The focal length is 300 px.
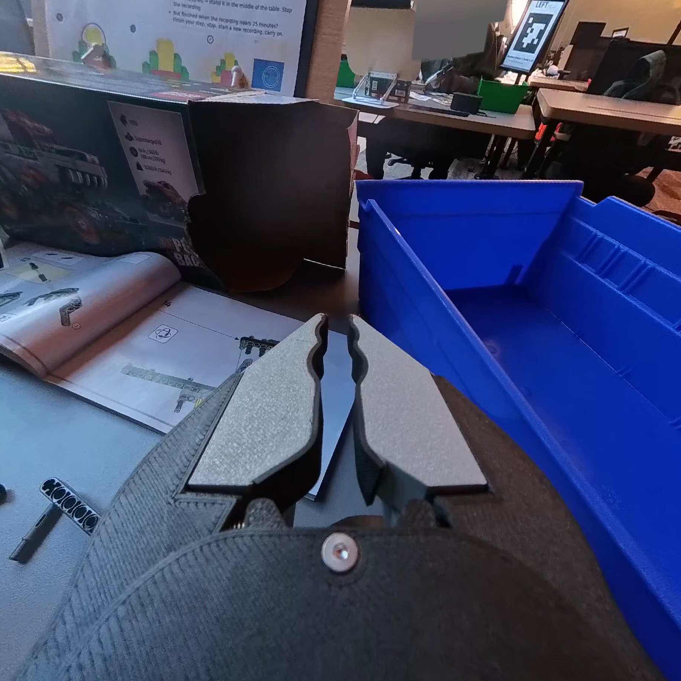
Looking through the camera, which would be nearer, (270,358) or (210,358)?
(270,358)

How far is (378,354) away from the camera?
105 mm

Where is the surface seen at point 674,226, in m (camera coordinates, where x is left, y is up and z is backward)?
(-0.233, 0.080, -0.213)

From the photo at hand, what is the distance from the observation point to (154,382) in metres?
0.20

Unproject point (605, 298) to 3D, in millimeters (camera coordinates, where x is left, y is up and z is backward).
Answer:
(-221, 36, -252)

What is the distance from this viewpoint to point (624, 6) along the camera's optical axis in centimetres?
343.6

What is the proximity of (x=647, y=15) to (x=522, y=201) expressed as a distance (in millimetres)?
5646

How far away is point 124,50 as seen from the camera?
0.31 metres

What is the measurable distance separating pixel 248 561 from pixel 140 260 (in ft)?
0.92

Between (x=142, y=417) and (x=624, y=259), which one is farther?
(x=624, y=259)

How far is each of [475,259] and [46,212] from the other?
0.41 meters

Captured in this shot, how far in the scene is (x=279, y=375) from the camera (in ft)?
0.31

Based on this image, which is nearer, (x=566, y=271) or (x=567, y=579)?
(x=567, y=579)

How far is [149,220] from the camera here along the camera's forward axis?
0.25 metres

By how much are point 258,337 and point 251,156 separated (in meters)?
0.13

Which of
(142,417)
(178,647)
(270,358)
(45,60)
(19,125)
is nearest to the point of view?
(178,647)

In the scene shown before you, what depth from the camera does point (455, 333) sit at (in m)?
0.13

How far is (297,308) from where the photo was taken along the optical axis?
275mm

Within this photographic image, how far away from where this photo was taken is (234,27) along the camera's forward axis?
28.9 cm

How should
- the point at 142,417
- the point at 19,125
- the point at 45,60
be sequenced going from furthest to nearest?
1. the point at 45,60
2. the point at 19,125
3. the point at 142,417

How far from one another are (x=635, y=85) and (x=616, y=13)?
3.48m

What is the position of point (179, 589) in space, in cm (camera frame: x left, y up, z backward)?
(2.4, -3.7, -4.4)

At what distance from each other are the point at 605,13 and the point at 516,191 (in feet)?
18.53
